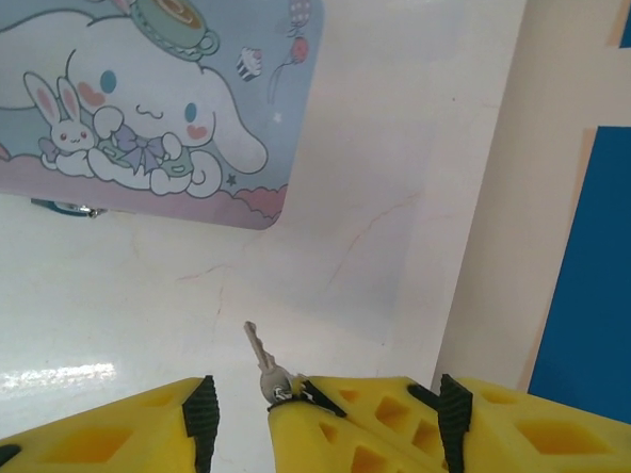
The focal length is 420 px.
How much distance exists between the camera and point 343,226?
401 mm

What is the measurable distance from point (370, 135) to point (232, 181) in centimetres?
23.1

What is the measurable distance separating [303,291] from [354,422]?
0.835 feet

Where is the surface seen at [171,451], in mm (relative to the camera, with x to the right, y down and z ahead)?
(-24, 35, 68)

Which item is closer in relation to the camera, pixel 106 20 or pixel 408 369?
pixel 106 20

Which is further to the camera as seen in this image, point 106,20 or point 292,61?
point 292,61

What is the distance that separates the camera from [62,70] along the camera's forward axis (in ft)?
0.47

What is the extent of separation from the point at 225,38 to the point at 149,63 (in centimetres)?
3.8

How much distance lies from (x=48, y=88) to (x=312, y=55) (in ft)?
0.43

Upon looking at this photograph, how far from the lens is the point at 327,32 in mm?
332

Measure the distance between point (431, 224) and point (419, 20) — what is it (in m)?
0.24

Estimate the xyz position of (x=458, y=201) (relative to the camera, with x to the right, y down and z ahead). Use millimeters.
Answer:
(202, -49, 590)

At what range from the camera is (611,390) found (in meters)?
0.55

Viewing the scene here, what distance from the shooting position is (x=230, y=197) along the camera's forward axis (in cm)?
20.5

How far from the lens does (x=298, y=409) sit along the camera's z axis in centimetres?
12.2

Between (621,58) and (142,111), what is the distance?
68.5 cm

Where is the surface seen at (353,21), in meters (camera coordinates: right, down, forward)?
(0.032, -0.180, 0.352)

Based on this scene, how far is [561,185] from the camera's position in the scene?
61.3 centimetres

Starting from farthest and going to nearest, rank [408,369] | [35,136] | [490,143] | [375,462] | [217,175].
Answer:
1. [490,143]
2. [408,369]
3. [217,175]
4. [35,136]
5. [375,462]

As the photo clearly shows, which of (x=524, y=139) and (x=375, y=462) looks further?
(x=524, y=139)

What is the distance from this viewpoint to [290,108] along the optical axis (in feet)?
0.72

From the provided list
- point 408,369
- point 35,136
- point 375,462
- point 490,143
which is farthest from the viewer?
point 490,143

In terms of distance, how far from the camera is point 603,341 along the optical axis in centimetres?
56.0
